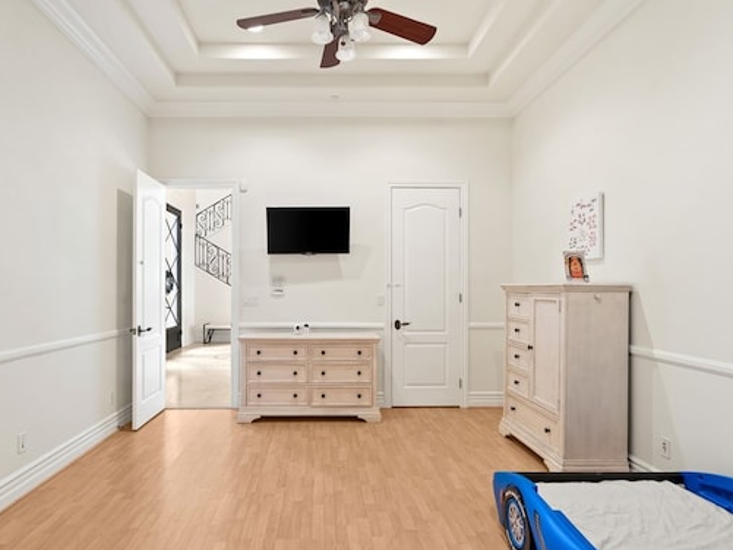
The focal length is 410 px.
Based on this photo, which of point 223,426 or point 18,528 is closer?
point 18,528

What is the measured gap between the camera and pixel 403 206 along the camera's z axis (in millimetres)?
4611

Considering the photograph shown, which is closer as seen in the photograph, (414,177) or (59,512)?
(59,512)

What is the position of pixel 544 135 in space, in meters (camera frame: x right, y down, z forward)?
(1.69, -1.33, 4.09)

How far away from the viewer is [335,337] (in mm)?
4058

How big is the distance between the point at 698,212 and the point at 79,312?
4234mm

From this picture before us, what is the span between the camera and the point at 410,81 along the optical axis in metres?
4.24

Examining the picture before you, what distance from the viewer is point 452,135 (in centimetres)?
470

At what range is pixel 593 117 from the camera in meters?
3.40

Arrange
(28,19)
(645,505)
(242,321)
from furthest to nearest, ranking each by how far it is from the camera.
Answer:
(242,321), (28,19), (645,505)

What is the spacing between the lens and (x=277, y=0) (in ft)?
10.8

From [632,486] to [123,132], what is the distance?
478 centimetres

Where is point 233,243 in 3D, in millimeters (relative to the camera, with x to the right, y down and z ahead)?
(-1497, -344, 4438)

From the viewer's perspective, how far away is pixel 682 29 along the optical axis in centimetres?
260

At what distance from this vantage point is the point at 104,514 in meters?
2.23

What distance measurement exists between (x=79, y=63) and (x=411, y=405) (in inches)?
173

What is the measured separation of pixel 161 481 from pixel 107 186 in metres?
2.55

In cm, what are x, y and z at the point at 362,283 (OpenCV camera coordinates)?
(-7, 10, 453)

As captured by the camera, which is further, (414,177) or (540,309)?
(414,177)

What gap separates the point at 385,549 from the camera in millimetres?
2030

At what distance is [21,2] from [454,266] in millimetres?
4172

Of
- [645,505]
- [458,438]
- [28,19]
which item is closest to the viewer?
[645,505]

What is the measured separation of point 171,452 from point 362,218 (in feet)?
9.59
